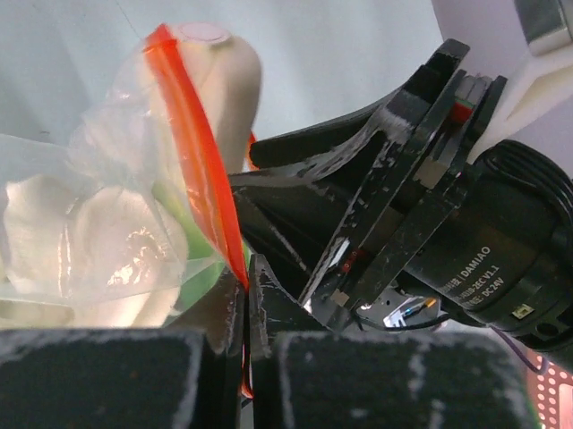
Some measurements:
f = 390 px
(1) Seen from the camera, which is farther off, pixel x=525, y=48 or pixel x=63, y=197?
Solution: Pixel x=525, y=48
(2) Which of pixel x=374, y=92 and pixel x=458, y=251 is at the greater distance from the camera?
Solution: Pixel x=374, y=92
(3) I'd like the distance from the camera to pixel x=538, y=339.
Solution: 6.1 inches
(4) Does pixel x=367, y=53 appear deeper in the image than pixel x=509, y=149? Answer yes or no.
Solution: Yes
